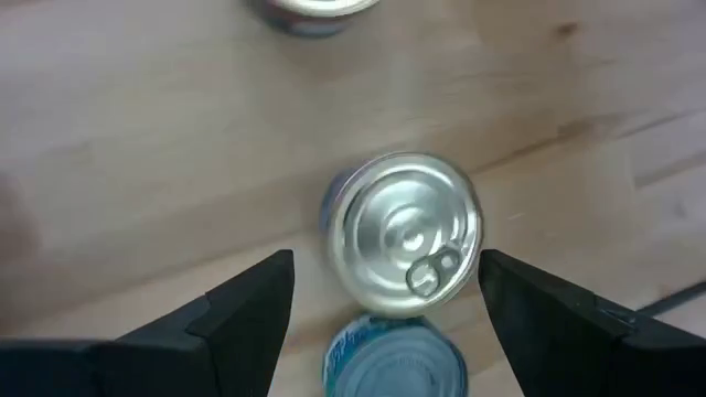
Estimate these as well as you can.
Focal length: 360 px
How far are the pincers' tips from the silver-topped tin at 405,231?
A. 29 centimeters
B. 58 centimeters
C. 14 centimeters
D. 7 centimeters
D
